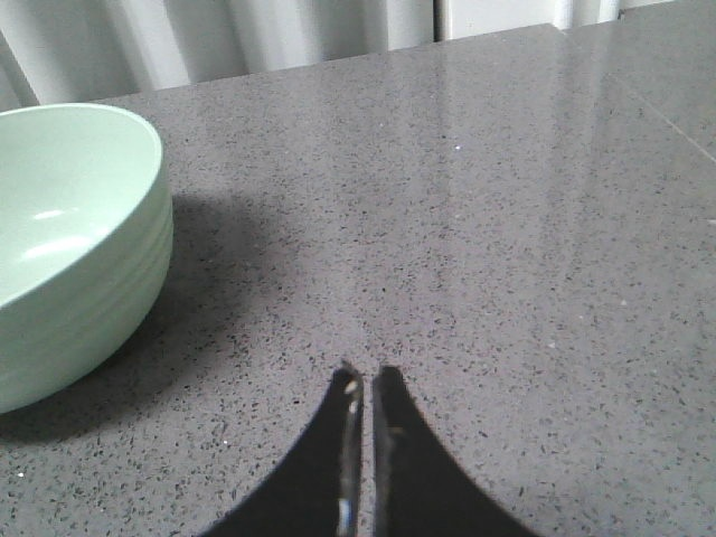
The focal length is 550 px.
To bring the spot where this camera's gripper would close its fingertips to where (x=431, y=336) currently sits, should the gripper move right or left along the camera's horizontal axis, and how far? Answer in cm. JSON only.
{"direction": "right", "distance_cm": 3.6}

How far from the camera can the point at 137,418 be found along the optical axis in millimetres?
273

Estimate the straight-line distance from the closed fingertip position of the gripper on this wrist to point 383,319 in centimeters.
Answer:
18.7

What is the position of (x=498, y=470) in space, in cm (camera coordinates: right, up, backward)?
(5.7, -9.0, -23.3)

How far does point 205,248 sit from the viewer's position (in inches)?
14.60

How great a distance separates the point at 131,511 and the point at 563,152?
352 mm

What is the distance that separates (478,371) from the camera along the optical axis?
27.1cm

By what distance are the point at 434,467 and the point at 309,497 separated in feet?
0.060

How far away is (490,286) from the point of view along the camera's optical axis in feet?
1.026

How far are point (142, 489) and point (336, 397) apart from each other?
191 mm

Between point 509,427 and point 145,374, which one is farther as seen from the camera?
point 145,374

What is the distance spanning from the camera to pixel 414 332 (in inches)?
11.57

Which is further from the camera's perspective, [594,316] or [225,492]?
[594,316]

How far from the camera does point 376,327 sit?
0.984 feet

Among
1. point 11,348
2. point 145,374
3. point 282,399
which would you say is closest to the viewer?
point 11,348

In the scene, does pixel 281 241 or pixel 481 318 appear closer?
pixel 481 318

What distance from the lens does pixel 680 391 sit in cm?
25.0

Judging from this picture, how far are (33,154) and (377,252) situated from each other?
22.3 centimetres

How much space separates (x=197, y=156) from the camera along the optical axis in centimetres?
46.8

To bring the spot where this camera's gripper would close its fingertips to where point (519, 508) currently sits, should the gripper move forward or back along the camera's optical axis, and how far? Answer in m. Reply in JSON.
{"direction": "forward", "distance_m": 0.103}

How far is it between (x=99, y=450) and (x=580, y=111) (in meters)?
0.411

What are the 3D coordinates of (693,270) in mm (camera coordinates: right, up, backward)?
(182, -7, -304)

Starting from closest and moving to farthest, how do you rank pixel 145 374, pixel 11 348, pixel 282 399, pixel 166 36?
pixel 11 348 → pixel 282 399 → pixel 145 374 → pixel 166 36

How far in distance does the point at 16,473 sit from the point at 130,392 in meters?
0.059

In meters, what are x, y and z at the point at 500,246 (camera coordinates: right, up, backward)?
(0.085, 0.006, -0.337)

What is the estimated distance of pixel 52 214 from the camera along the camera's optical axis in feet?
1.173

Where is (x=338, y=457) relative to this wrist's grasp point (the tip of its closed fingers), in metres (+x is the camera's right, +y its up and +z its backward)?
(-0.004, 0.003, 0.037)
